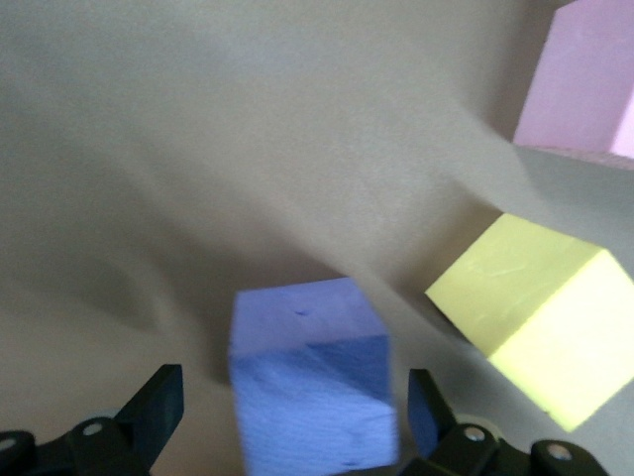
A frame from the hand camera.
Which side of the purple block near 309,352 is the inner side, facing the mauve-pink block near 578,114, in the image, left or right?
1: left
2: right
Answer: 2
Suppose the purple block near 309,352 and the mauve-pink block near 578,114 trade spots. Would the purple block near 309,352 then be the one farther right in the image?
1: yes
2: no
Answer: 1
